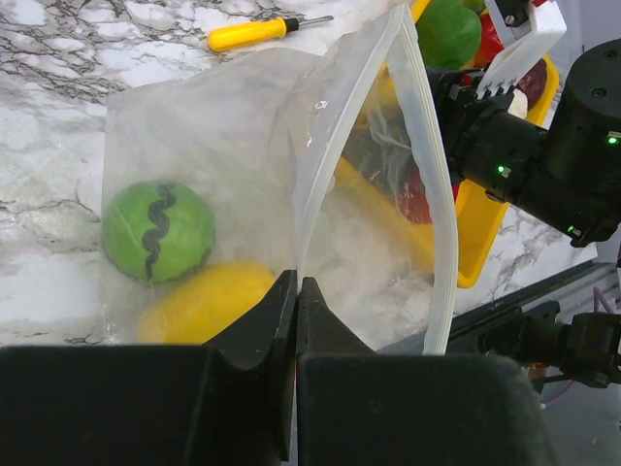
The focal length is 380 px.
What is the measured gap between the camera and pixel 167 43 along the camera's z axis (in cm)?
34.0

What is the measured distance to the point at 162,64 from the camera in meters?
0.34

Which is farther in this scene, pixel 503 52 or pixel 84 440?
pixel 503 52

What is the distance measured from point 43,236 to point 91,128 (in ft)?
0.31

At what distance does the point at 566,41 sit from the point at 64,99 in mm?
722

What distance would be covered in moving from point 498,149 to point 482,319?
339 millimetres

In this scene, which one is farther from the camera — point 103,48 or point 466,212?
point 466,212

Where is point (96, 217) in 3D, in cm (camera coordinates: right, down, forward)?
(-17.6, -1.6, 30.7)

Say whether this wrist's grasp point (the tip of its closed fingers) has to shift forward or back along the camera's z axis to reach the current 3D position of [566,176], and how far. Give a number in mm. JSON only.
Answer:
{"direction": "forward", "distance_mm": 75}

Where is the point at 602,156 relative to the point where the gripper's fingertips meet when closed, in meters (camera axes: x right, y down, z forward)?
(0.159, -0.061, 0.049)

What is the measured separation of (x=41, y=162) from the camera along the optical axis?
11.42 inches

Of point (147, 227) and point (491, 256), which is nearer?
point (147, 227)

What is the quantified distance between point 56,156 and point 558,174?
0.36 metres

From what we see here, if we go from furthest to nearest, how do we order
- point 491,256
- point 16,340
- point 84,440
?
point 491,256, point 16,340, point 84,440

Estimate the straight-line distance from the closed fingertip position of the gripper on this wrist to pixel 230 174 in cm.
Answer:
22.5

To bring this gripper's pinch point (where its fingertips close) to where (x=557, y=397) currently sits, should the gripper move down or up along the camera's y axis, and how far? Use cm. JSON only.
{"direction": "down", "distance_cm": 23.9}

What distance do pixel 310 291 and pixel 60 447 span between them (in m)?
0.10

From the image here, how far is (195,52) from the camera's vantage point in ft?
1.16

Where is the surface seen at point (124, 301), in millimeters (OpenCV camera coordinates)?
(-155, 52, 310)

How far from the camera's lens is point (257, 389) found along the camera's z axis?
0.163 ft

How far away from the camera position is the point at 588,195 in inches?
9.20

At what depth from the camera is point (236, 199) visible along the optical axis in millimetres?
345

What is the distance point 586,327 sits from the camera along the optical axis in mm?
477

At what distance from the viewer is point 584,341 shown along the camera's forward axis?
0.47 metres

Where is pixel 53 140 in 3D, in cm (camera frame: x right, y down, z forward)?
(-20.3, -7.6, 29.5)

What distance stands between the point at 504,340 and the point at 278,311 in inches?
21.28

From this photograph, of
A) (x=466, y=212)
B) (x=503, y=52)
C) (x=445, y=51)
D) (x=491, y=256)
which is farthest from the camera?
(x=491, y=256)
